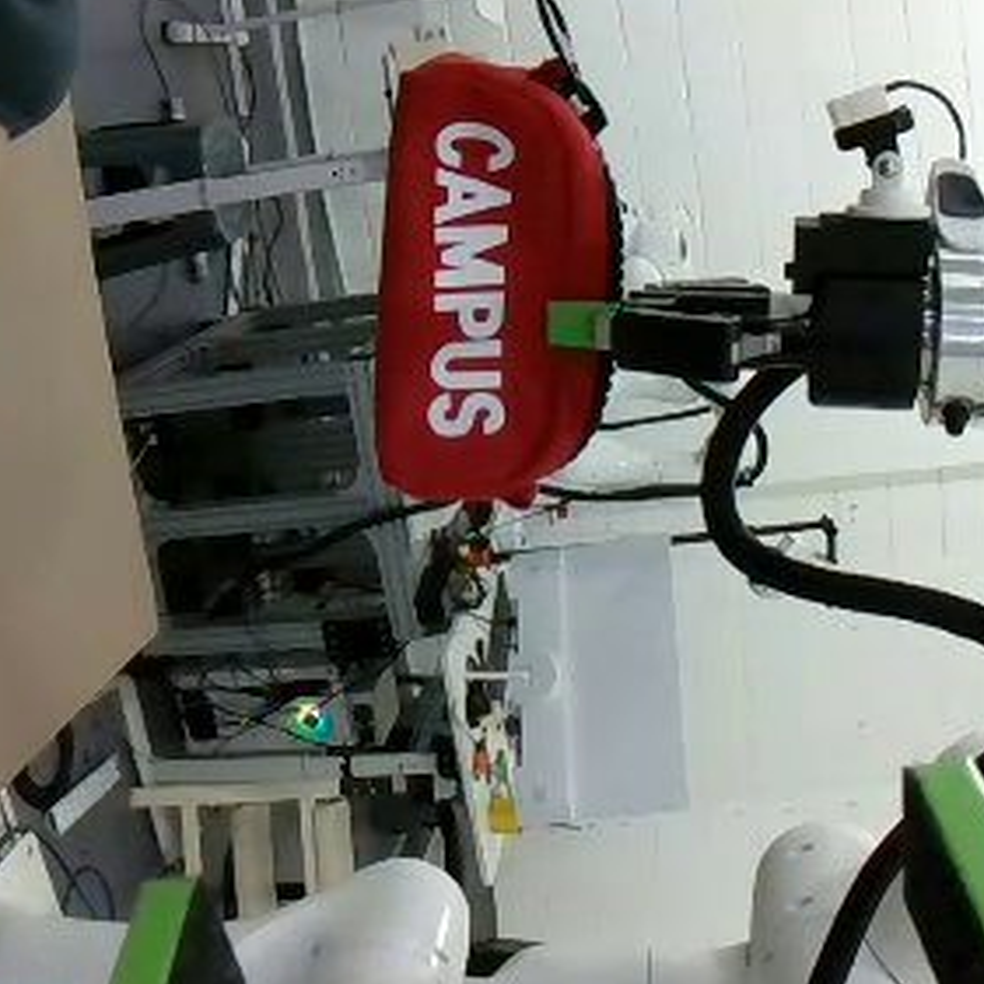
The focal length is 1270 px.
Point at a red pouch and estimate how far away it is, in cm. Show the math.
Pixel: (502, 201)
Endpoints: (486, 499), (512, 69)
Size in pixels = sqrt((512 - 486)^2 + (499 - 69)^2) = 431 px
Physical size: about 20.3 cm
Depth = focal length * physical size / size in pixels = 1270 * 20.3 / 431 = 59.8 cm
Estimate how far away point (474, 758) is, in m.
2.489
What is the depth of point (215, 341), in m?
2.945
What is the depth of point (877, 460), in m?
4.333
